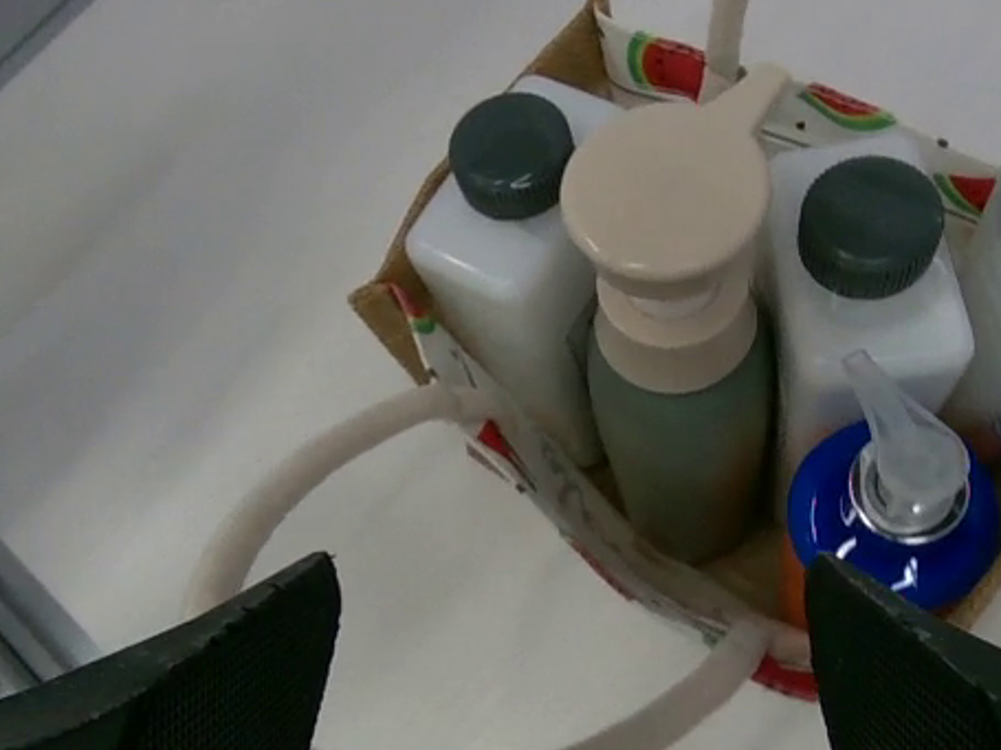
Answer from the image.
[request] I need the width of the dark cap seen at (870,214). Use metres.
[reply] 0.034
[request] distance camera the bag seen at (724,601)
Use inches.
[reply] 13.8
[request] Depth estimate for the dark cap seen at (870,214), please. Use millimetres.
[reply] 216
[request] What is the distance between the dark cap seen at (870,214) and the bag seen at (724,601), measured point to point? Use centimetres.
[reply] 18.1
